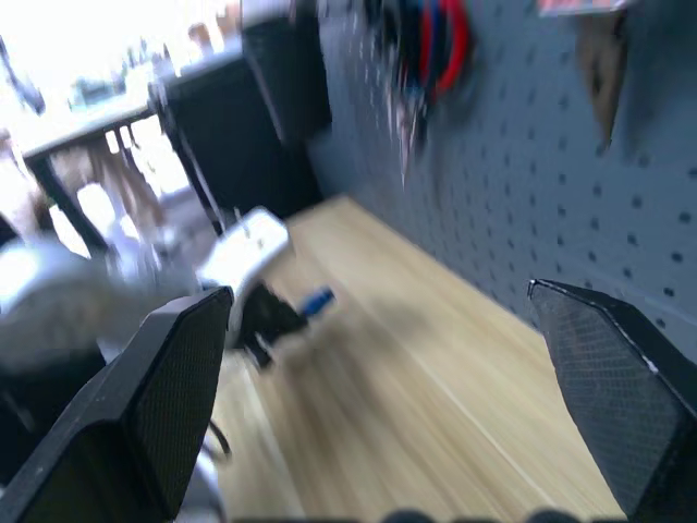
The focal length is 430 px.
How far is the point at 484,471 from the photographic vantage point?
28.5 centimetres

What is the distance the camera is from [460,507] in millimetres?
273

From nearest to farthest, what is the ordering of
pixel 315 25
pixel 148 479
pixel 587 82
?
pixel 148 479 → pixel 587 82 → pixel 315 25

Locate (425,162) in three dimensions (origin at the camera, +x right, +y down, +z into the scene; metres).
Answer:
(0.075, -0.092, 0.390)

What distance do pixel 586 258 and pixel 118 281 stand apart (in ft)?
0.977

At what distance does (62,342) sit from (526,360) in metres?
0.327

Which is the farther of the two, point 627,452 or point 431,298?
point 431,298

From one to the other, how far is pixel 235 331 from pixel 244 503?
0.129m

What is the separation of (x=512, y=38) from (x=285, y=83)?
9.16 inches

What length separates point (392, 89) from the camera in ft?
1.210

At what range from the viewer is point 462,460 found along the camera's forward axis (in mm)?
295

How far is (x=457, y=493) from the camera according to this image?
28.0 centimetres

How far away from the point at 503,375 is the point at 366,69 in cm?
29.7

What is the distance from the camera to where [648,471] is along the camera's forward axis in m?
0.065

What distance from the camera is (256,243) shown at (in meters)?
0.339

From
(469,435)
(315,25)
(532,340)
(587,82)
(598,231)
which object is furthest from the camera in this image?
(315,25)

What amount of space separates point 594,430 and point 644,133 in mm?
179

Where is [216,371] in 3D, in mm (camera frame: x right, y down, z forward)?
(-28, 24, 94)

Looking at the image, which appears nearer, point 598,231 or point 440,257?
point 598,231

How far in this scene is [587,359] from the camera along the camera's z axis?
81 mm

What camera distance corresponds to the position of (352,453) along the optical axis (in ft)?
1.062

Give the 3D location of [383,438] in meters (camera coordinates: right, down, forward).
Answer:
(0.031, 0.133, 0.325)

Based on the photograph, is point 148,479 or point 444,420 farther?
point 444,420
